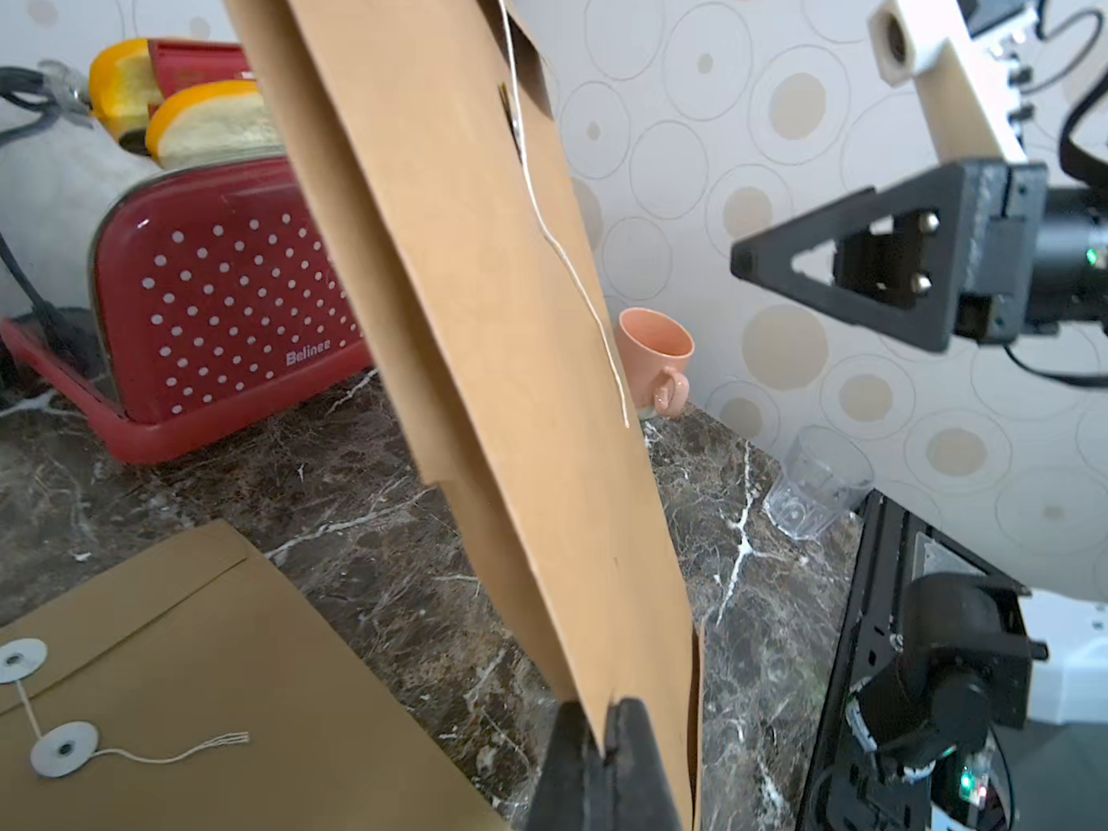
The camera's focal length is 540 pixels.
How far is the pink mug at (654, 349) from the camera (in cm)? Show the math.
Real size ~ 11.3 cm
Edges: (654, 311), (656, 412)
Apparent size = sqrt((656 - 654)**2 + (412 - 311)**2) = 101 px
Depth = focal length * real size / apparent size = 540 * 11.3 / 101 = 60.4 cm
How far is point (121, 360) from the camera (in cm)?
34.9
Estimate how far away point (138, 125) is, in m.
0.354
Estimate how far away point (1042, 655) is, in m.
0.322
